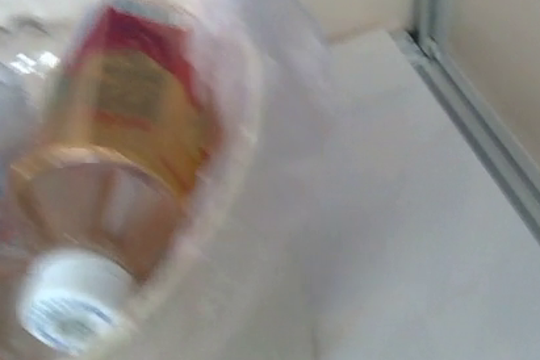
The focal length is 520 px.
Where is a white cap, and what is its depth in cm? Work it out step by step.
Position in the image: (74, 300)
Edges: (25, 279), (120, 321)
Size in the image = sqrt((120 - 25)^2 + (321 - 279)^2) = 104 px
Physical size: about 3.2 cm
Distance = focal length * physical size / size in the image = 520 * 3.2 / 104 = 16.0 cm
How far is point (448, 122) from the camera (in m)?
0.566
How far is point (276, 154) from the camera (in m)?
0.188
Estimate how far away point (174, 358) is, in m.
0.176
